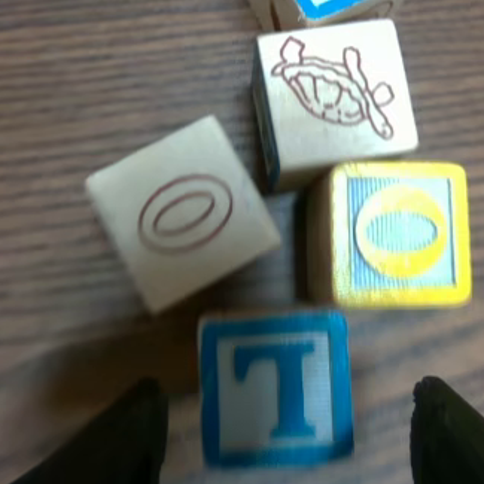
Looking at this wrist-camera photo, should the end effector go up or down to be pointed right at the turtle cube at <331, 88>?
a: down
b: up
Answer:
b
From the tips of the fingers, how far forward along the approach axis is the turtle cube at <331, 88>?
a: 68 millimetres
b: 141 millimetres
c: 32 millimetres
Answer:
c
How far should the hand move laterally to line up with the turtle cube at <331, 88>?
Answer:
right 11 millimetres
